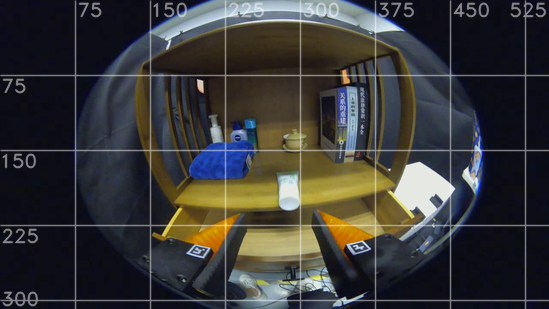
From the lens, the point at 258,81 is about forty-nine centimetres away.
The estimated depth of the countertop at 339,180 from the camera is thirty-two centimetres.
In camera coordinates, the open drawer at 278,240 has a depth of thirty centimetres.
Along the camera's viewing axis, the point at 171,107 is twenty-eight centimetres out.
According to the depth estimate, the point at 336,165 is thirty-nine centimetres from the camera.
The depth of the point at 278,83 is fifty centimetres.
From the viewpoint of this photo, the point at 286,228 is thirty-three centimetres away.
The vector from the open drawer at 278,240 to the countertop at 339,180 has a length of twenty-three centimetres.
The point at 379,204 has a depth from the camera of twenty-nine centimetres.
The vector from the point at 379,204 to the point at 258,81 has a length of sixty-five centimetres.
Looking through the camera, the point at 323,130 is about fifty-one centimetres away.
